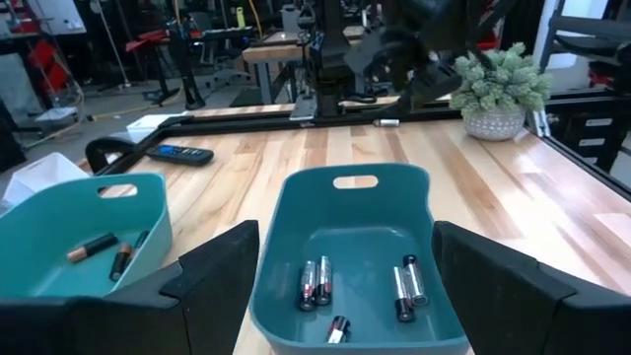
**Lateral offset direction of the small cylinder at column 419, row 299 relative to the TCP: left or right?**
Relative to the gripper, the small cylinder at column 419, row 299 is on the right.

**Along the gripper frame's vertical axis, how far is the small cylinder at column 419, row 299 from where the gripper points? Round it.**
In the gripper's frame, the small cylinder at column 419, row 299 sits relative to its pointing line, up or down, at 13cm down.

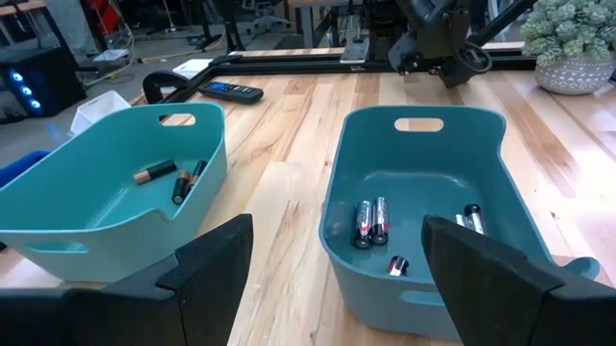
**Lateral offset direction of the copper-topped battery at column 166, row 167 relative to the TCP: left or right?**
Relative to the gripper, the copper-topped battery at column 166, row 167 is on the left.

